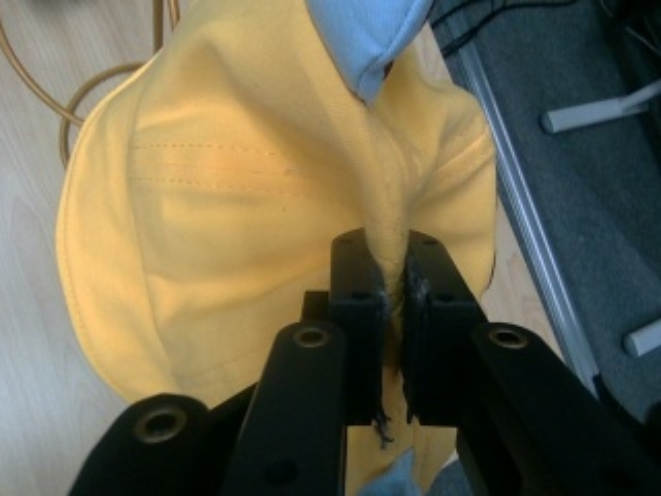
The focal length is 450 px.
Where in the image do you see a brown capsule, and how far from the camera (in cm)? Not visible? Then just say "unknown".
unknown
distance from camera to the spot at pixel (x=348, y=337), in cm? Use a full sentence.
The distance between the camera and the spot at pixel (x=348, y=337) comes out to 8.0 centimetres.
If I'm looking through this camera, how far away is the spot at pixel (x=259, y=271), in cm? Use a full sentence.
From the lens, the spot at pixel (x=259, y=271) is about 13.4 centimetres away.
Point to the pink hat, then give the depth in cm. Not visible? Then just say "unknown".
unknown
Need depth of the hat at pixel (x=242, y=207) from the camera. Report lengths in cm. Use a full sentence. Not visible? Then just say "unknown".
The camera sees the hat at pixel (x=242, y=207) at a depth of 12.9 centimetres.
